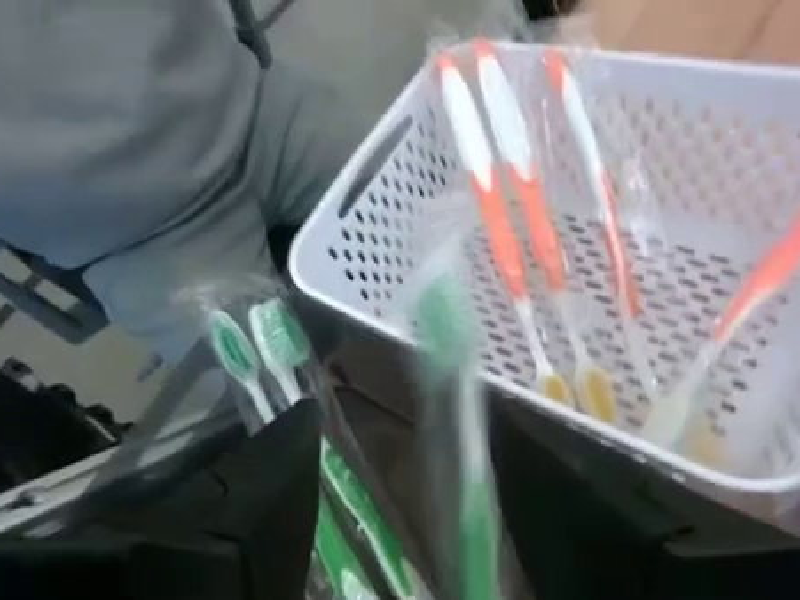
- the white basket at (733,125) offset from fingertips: 13.9cm right; 5.0cm up; 13.7cm forward
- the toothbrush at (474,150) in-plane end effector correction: 4.5cm right; 3.8cm up
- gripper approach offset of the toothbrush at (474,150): 16.9cm
